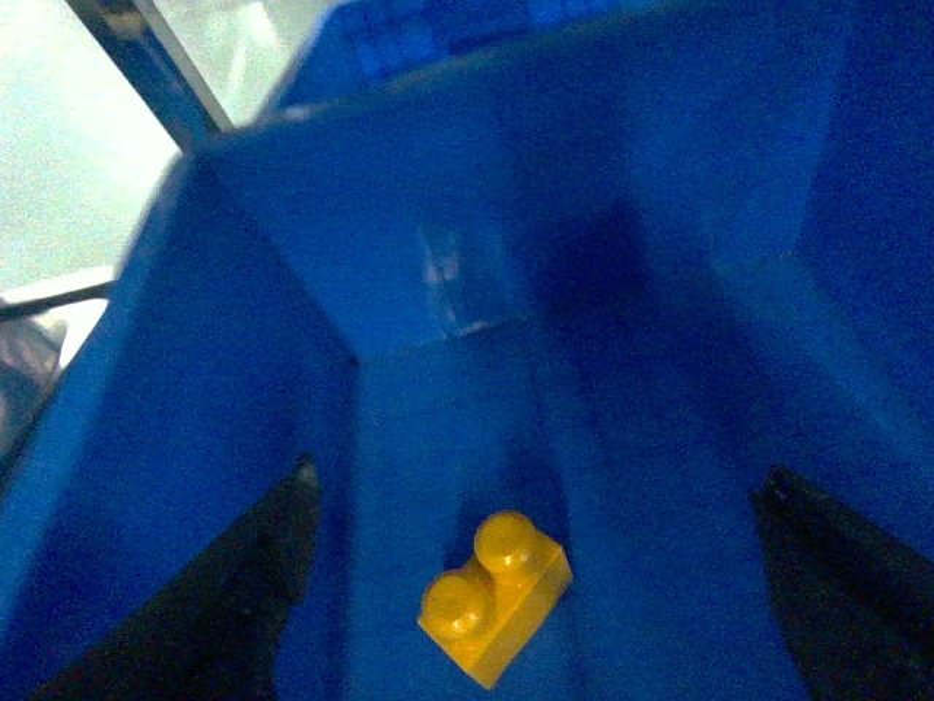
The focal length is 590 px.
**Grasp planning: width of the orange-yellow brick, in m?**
0.064m.

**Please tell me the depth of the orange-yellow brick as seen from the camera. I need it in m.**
0.244m.

